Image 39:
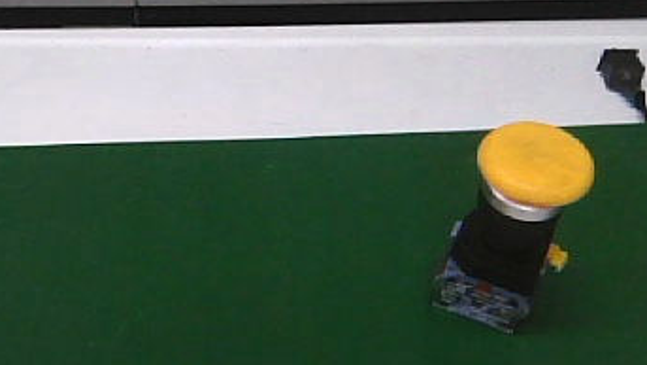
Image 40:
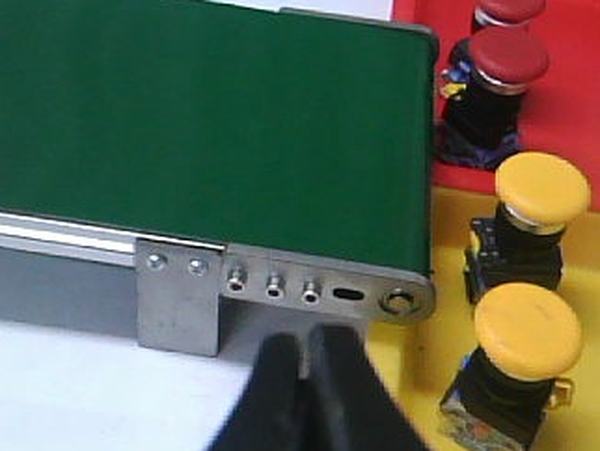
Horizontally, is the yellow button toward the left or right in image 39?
right
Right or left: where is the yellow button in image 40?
right
